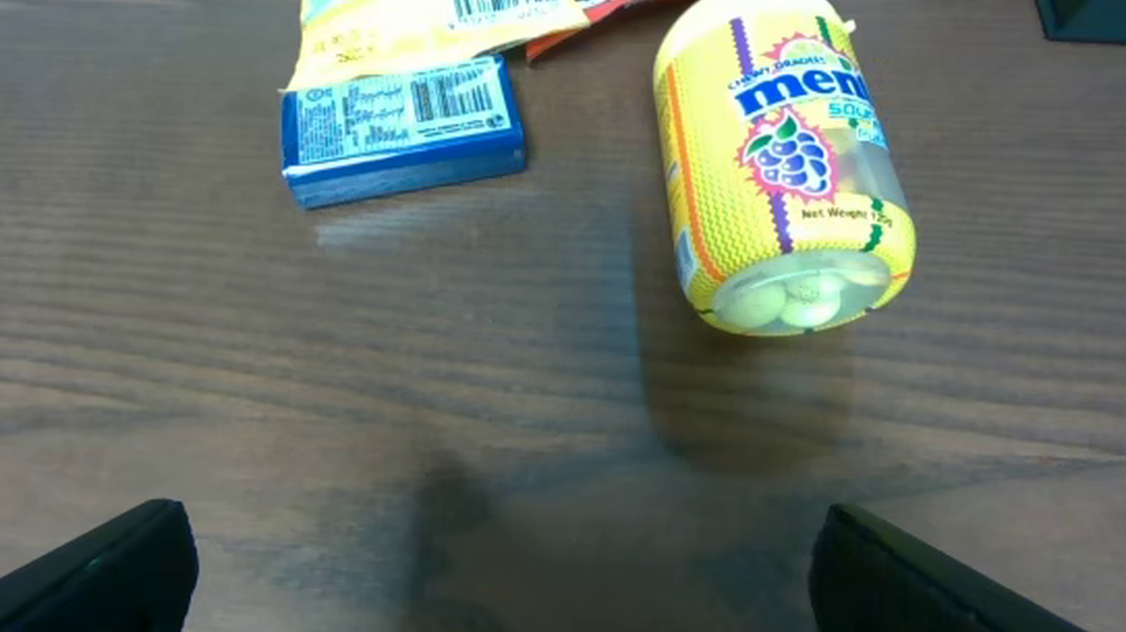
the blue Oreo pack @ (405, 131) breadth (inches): 1.5
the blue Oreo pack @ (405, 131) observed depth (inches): 8.4
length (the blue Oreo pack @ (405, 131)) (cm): 7.5
